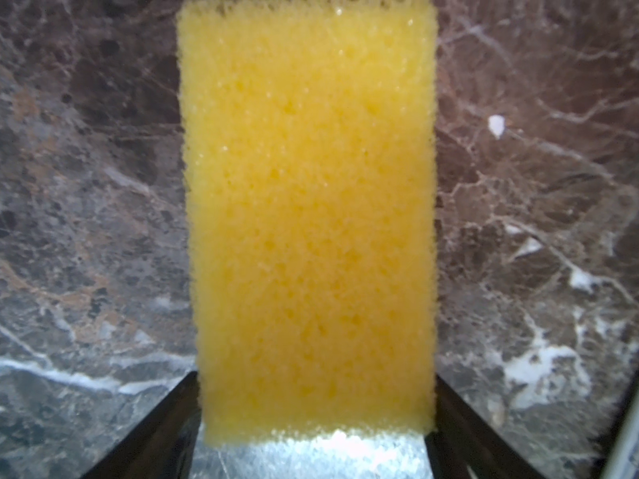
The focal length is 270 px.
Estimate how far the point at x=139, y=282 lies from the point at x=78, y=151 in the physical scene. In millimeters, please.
Straight line: 46 mm.
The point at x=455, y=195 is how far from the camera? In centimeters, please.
I'd estimate 9.5 cm.
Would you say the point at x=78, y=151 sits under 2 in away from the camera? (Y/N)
N
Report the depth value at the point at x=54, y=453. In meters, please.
0.097 m or so.
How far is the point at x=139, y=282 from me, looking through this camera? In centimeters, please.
Around 9.2 cm.
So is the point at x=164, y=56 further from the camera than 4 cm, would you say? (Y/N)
Y
